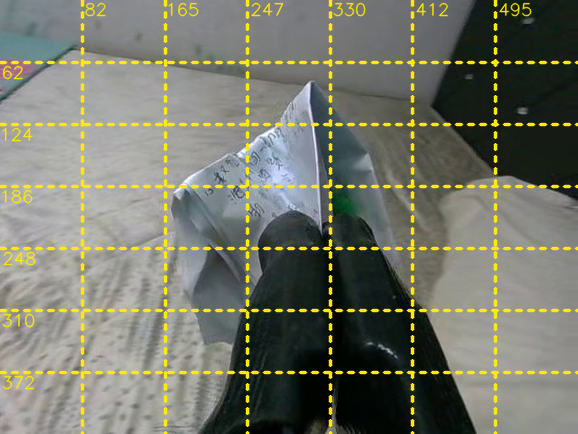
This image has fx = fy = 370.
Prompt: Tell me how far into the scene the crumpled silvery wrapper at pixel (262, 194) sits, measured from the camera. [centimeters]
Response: It's 13.1 centimetres away.

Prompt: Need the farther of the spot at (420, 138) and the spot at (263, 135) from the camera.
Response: The spot at (420, 138) is deeper.

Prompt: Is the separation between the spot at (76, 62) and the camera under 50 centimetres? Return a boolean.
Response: False

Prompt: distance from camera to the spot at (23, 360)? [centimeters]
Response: 39.7 centimetres or so.

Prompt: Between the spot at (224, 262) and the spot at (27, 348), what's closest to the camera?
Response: The closer one is the spot at (224, 262).

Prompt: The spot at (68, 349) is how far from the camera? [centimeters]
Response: The camera is 41.4 centimetres from the spot at (68, 349).

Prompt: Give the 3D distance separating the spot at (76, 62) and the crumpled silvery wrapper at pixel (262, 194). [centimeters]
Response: Straight line: 116.2 centimetres.

